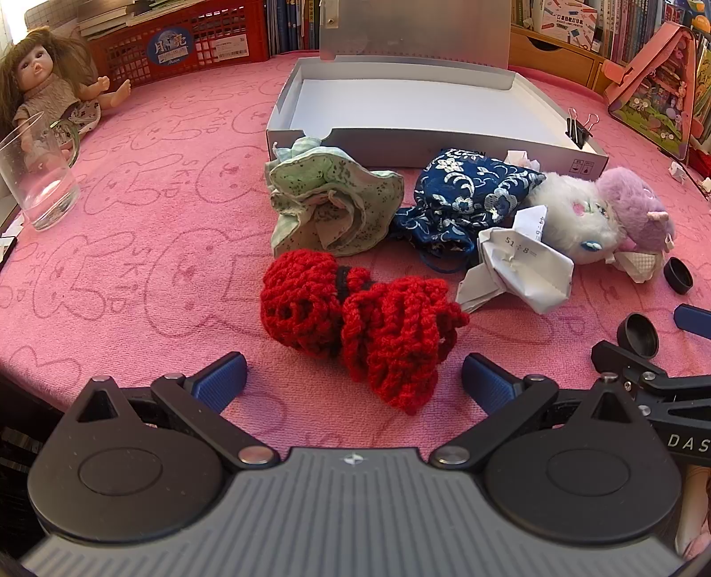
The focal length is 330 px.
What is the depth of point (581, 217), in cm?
16.3
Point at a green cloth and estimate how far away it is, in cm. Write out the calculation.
Pixel: (329, 208)
Endpoints: (270, 196), (402, 196)
Apparent size = 402 − 270 = 132 px
Physical size ≈ 7.0 cm
Depth = focal length × physical size / apparent size = 330 × 7.0 / 132 = 17.5 cm
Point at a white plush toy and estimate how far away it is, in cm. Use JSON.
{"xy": [577, 221], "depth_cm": 16.3}
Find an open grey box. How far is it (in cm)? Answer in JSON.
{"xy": [426, 106], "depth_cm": 31.8}
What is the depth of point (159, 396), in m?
0.078
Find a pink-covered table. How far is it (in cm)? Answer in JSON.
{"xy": [133, 231], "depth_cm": 20.7}
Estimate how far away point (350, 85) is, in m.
0.353
